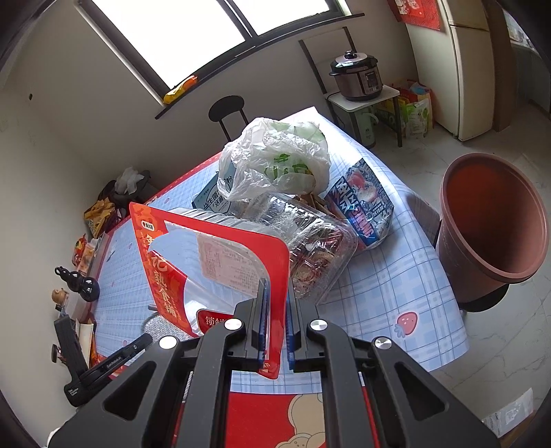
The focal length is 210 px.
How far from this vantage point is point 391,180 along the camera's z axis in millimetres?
258

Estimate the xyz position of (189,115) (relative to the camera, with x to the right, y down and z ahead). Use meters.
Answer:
(-0.563, -0.751, 1.180)

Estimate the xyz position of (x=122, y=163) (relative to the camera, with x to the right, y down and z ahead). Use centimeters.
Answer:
(-117.6, -50.9, 128.0)

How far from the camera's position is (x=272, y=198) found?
26.6 centimetres

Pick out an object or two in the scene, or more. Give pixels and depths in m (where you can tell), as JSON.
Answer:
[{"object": "blue snack packet", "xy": [362, 203], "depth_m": 0.257}, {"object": "brown bin", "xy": [492, 224]}, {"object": "white plastic bag", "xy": [276, 162], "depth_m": 0.292}, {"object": "clear tray", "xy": [310, 238]}, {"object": "red food package", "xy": [220, 262], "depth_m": 0.120}]

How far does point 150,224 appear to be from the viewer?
0.447 ft

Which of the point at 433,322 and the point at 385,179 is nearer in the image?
the point at 433,322

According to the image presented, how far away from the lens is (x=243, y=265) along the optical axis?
0.11 metres

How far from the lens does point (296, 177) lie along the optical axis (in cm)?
28.0

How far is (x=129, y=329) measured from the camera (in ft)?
1.36

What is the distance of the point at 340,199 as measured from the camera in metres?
0.29

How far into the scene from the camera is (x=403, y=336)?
0.554 ft

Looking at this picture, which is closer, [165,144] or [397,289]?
[397,289]

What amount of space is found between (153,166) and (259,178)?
1.48 metres

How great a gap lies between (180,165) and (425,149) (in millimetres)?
1772

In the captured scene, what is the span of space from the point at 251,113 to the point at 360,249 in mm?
1331

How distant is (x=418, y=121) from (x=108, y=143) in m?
2.23

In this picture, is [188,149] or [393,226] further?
[188,149]
